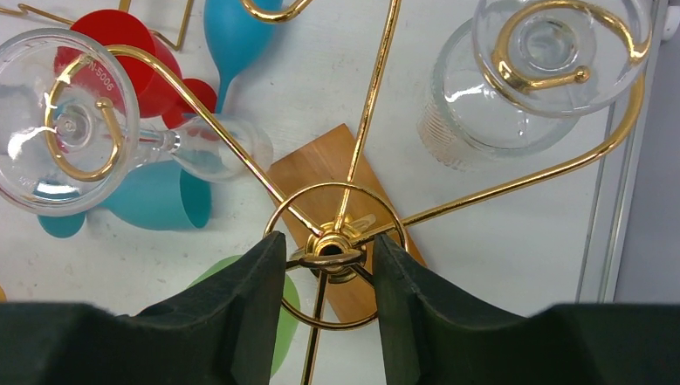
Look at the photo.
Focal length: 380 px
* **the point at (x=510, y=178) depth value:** 18.2 inches
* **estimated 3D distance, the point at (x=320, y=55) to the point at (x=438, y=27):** 5.9 inches
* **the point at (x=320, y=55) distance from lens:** 18.5 inches
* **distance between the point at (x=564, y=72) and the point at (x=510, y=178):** 14.1 inches
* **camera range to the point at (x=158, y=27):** 18.7 inches
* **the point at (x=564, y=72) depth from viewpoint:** 5.2 inches
